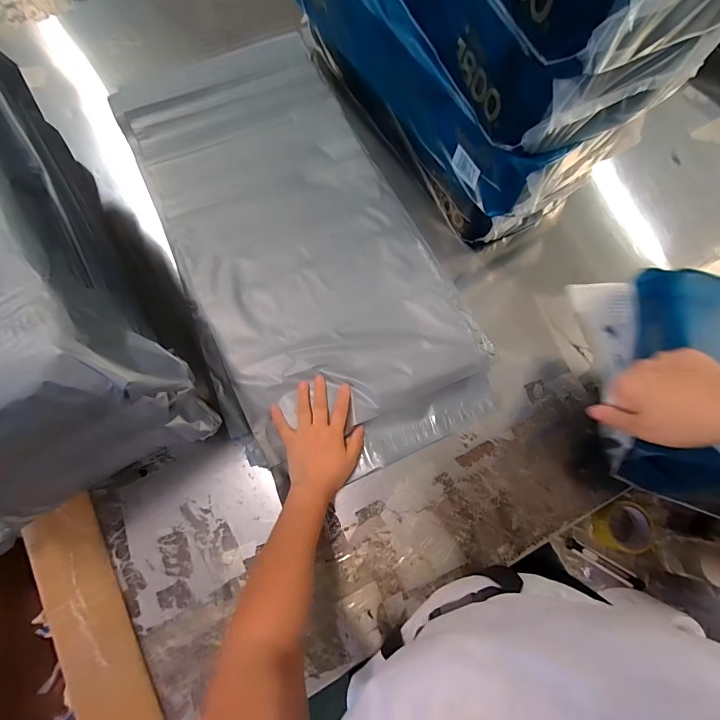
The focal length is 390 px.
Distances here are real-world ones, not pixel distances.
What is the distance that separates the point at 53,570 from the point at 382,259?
61.9cm

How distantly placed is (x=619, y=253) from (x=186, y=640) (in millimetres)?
1796

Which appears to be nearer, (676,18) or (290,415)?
(676,18)

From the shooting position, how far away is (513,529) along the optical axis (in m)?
0.533

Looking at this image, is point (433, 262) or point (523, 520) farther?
point (433, 262)

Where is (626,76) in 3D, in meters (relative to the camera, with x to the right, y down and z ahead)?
(0.258, -0.275, 0.377)

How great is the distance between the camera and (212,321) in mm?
589

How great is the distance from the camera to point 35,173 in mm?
356

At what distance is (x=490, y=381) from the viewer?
22.89 inches

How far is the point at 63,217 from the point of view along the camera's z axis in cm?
35.7

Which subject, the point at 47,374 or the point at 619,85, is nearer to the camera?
the point at 47,374

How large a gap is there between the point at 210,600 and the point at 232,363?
12.30 inches

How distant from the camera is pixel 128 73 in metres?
0.743

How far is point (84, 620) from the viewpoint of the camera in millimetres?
486

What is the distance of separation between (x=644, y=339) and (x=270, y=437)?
18.48 inches

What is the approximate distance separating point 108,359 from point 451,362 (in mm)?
437

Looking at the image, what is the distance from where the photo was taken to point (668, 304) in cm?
41.2

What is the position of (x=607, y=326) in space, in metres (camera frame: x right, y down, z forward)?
(0.276, -0.037, 0.433)

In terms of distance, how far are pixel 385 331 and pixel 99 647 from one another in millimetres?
556

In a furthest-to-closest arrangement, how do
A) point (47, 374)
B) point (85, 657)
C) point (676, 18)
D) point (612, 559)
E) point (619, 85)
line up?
point (612, 559) > point (85, 657) > point (619, 85) > point (676, 18) > point (47, 374)

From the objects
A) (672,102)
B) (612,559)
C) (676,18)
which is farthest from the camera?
(612,559)

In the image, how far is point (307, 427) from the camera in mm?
544

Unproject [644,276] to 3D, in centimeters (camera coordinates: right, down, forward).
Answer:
(32.6, -9.6, 44.6)
